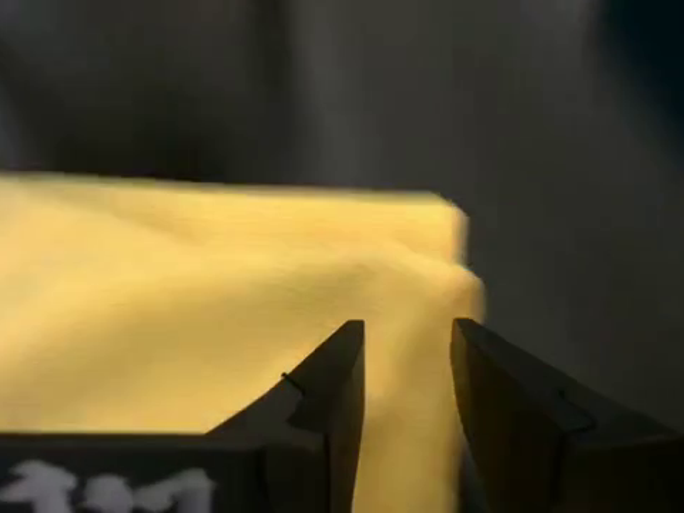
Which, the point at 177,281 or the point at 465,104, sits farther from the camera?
the point at 465,104

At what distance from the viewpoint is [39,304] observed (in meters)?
0.140

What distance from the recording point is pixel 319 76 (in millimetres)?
199

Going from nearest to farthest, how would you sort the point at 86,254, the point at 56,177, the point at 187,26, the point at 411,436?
1. the point at 411,436
2. the point at 86,254
3. the point at 56,177
4. the point at 187,26

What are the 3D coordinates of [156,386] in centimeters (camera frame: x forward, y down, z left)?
(13.1, 3.7, 5.2)

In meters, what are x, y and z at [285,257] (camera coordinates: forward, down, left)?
(0.144, 0.000, 0.017)

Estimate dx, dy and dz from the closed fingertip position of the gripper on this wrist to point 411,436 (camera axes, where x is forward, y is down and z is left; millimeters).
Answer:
(16, 30, -3)

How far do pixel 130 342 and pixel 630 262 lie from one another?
0.159m

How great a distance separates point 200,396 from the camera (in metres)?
0.131

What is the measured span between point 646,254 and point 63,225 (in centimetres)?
19.5

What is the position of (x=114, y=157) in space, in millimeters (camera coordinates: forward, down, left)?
(184, -39, 89)

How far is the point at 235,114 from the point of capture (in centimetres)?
19.1

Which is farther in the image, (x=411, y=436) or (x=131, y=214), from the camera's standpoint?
(x=131, y=214)

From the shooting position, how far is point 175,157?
18.2 cm

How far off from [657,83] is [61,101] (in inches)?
9.98

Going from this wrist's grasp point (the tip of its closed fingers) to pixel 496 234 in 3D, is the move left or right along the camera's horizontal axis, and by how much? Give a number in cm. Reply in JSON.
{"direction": "right", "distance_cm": 3.8}

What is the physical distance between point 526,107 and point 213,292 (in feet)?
0.466

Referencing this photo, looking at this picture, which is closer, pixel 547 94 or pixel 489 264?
pixel 489 264

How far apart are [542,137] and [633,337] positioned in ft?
0.270

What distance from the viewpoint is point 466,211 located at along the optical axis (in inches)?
6.34

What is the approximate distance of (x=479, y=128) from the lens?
17.9 cm

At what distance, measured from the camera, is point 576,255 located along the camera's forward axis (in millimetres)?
150

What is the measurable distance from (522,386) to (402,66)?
0.166 m

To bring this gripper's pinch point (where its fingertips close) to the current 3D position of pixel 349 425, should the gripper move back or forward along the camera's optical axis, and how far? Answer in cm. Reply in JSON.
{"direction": "back", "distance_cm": 3.2}

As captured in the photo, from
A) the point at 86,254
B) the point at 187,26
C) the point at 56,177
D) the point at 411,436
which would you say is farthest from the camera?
the point at 187,26

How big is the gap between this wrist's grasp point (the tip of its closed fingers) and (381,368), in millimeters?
26

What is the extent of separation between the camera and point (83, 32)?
0.732 feet
